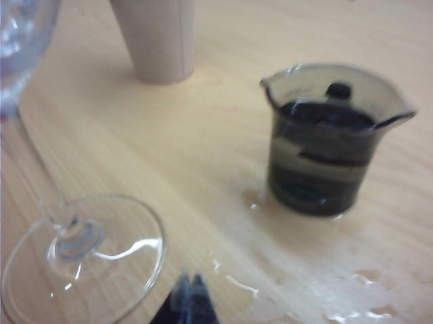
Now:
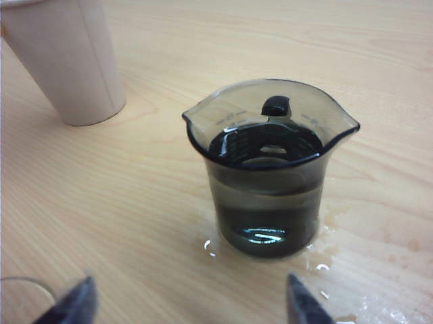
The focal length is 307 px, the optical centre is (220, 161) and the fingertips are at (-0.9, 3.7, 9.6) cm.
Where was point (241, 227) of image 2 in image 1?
[290, 182]
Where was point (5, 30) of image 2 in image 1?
out of view
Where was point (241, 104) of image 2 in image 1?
[310, 83]
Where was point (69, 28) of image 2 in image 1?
out of view
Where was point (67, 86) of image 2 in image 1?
[151, 47]
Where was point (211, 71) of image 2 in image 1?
[273, 56]
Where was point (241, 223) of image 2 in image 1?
[291, 179]
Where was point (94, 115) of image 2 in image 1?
[167, 76]
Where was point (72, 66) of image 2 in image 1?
[160, 31]
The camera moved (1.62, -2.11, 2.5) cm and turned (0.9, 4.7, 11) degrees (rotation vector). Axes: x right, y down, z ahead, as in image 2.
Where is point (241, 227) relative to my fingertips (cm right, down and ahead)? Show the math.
Match in image 1: (290, 182)
Lens distortion: small
Corrected for the turn = (290, 182) rotated by (-0.9, -4.7, -11) degrees = (267, 175)
Disparity in y = 175 − 227 = -52 px
Pixels from centre = 175 − 161 = 14 px
Depth = (focal length × move down − pixels from centre × move ahead) ÷ disparity = (307 × (-2.11) − 14 × 2.5) ÷ (-52) = (-647.77 − 35) ÷ (-52) = -682.77 ÷ (-52) = 13.1 cm
Right of the camera = (x − centre x) × depth ÷ focal length = (241 − 220) × 13.1 ÷ 307 = 0.9 cm
Down from the camera = (y − centre y) × depth ÷ focal length = (227 − 161) × 13.1 ÷ 307 = 2.8 cm
Offset = (right, down, depth) − fingertips = (0.9, 2.8, 13.1) − (-0.9, 3.7, 9.6) = (1.8, -0.9, 3.5) cm
Between the fingers? no
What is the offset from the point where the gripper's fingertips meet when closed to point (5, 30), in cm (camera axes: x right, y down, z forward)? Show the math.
Match in image 1: out of view, so can't triangulate
Estimated depth ≈ 18.2 cm
Right of the camera = (x − centre x) × depth ÷ focal length = (5 − 220) × 18.2 ÷ 307 = -12.7 cm
Down from the camera = (y − centre y) × depth ÷ focal length = (30 − 161) × 18.2 ÷ 307 = -7.8 cm
Offset = (right, down, depth) − fingertips = (-12.7, -7.8, 18.2) − (-0.9, 3.7, 9.6) = (-11.8, -11.5, 8.6) cm
Between the fingers? no
